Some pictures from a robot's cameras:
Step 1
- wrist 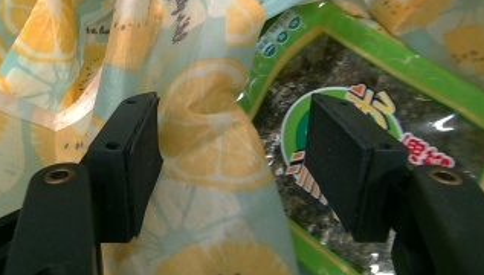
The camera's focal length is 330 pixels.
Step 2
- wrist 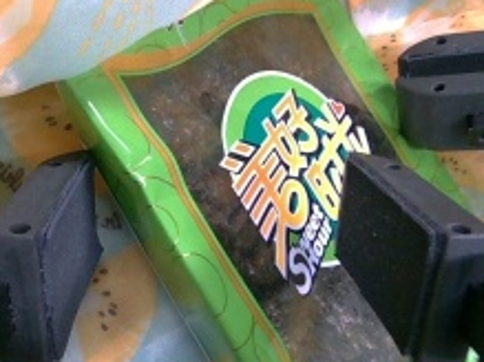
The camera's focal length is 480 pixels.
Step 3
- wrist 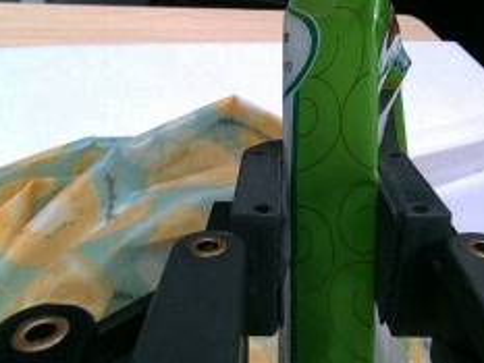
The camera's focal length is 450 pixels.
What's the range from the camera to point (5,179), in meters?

It's 0.234 meters away.

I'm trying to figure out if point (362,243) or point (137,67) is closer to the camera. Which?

Should be point (362,243).

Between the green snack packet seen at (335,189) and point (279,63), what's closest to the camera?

The green snack packet seen at (335,189).

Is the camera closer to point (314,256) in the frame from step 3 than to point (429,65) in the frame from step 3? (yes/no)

Yes

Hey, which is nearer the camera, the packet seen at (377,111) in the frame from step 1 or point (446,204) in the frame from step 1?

Looks like point (446,204) in the frame from step 1.

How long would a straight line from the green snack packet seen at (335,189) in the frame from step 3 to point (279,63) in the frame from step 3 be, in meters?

Approximately 0.388 meters.

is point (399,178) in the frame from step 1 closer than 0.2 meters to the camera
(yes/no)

Yes

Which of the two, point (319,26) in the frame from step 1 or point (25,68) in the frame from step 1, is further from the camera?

I'd go with point (319,26) in the frame from step 1.

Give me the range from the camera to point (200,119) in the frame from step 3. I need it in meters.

The camera is 0.236 meters from point (200,119) in the frame from step 3.

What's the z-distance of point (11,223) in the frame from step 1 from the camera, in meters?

About 0.066 meters.

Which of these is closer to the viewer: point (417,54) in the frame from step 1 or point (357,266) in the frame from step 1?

Point (357,266) in the frame from step 1.

